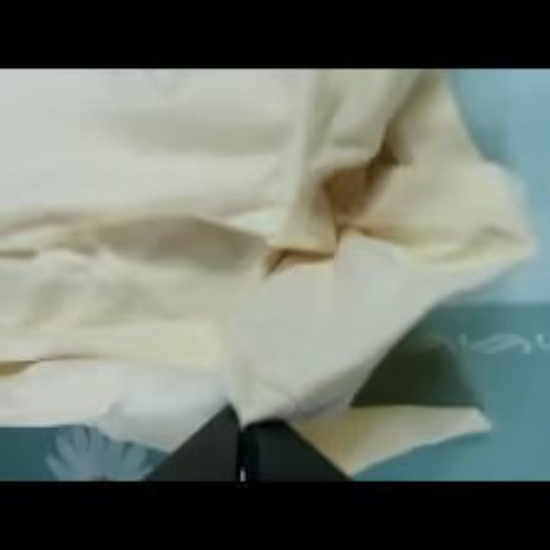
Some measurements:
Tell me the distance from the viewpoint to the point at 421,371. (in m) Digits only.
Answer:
0.30
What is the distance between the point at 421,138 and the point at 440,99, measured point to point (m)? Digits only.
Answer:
0.02
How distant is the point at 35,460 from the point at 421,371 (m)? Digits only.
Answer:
0.27
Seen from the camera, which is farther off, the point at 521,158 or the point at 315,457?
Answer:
point at 521,158
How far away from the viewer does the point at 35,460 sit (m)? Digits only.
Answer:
0.40
